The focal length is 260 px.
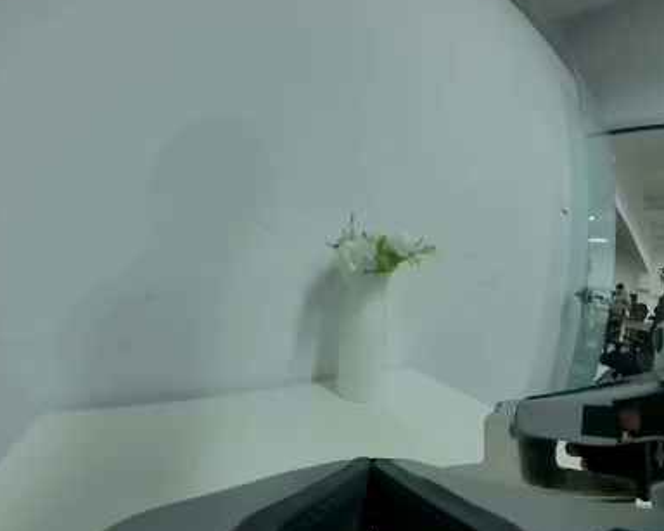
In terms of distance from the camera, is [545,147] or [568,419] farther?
[545,147]

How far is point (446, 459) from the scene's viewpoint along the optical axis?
25.8cm

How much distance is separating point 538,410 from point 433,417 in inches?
11.61

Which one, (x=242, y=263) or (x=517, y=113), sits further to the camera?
(x=517, y=113)

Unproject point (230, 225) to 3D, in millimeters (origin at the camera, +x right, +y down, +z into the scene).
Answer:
(-179, -74, 468)

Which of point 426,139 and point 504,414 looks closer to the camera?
point 504,414

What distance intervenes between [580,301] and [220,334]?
1546mm

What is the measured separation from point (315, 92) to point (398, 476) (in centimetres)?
63.6

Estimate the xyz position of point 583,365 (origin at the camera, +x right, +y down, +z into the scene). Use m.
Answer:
(1.503, 0.518, 1.056)

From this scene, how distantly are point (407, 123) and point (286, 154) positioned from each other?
1.045ft

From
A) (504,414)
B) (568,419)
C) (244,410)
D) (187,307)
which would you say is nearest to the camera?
(568,419)

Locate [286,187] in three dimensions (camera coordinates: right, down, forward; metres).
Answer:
(-0.087, -0.149, 0.508)

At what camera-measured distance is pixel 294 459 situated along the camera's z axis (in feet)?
0.890

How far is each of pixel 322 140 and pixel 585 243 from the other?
1.526m

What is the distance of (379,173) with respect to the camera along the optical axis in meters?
0.586

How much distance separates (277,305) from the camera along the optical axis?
1.624 ft

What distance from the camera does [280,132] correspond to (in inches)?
19.80

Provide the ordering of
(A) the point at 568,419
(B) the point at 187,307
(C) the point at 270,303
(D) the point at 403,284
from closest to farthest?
(A) the point at 568,419
(B) the point at 187,307
(C) the point at 270,303
(D) the point at 403,284

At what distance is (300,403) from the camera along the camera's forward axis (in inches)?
16.38

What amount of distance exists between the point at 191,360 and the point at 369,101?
651 mm

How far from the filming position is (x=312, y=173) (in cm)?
52.8

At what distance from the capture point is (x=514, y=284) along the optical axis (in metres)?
0.794

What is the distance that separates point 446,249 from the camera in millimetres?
661
